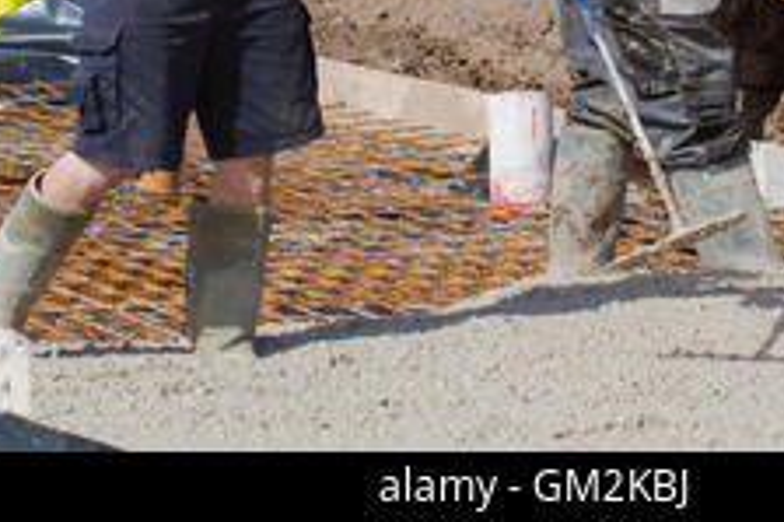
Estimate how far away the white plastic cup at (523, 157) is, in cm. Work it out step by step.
Edges: (518, 91), (518, 207)
Physical span ~ 31.6 cm
Span in the image = 207 - 91 = 116 px
Focal length ~ 5180 px
Distance = focal length * physical span / span in the image = 5180 * 31.6 / 116 = 1411.1 cm
